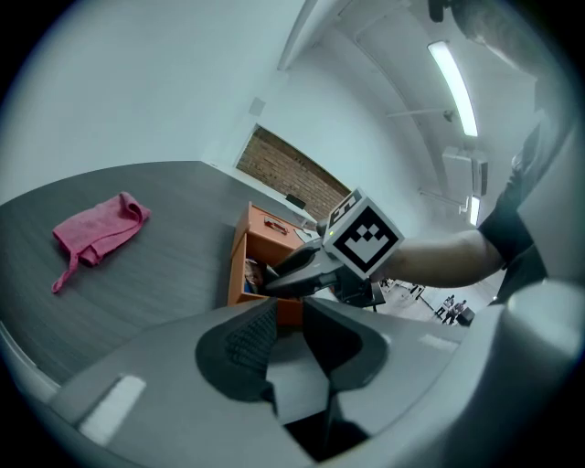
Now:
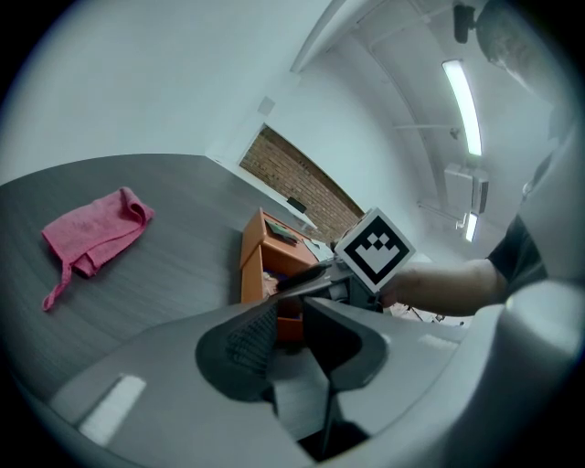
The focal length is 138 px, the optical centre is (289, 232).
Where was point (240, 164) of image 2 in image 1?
[237, 167]
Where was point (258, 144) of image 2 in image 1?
[252, 145]
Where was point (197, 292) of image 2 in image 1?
[189, 278]
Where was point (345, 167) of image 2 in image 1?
[342, 160]
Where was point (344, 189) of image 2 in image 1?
[342, 182]
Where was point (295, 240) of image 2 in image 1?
[285, 229]
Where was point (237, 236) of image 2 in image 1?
[230, 230]
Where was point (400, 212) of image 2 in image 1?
[402, 201]
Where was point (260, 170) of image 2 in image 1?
[256, 170]
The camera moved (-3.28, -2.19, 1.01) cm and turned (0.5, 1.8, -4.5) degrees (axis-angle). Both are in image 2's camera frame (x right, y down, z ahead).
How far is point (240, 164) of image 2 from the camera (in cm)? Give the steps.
In image 1: (237, 167)
Lens distortion: too large to triangulate
Estimated depth ≈ 168.6 cm
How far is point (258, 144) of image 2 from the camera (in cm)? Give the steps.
In image 1: (252, 145)
Lens distortion: too large to triangulate
Estimated depth ≈ 161.3 cm
